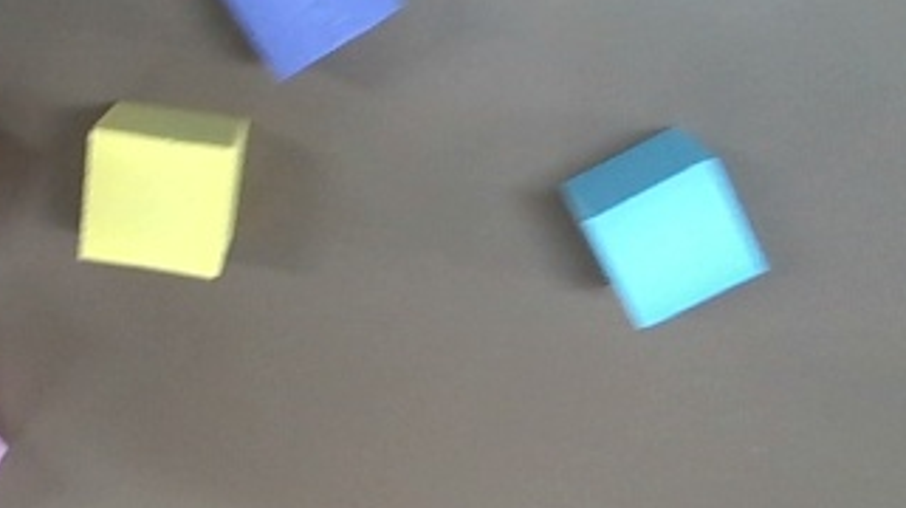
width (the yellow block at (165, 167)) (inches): 2.6
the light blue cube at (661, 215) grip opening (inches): 2.5
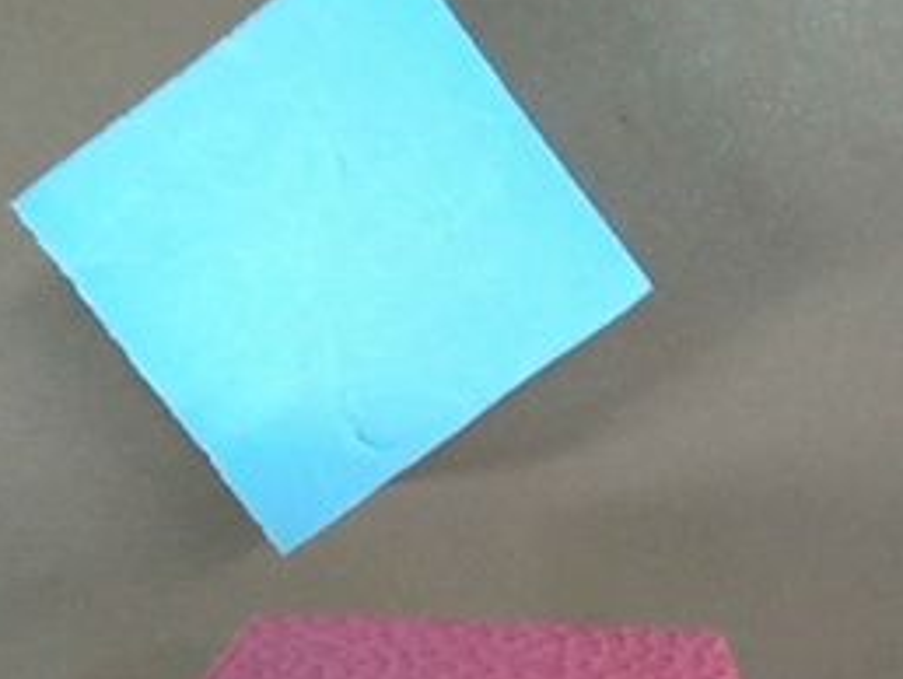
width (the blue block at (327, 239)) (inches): 2.3
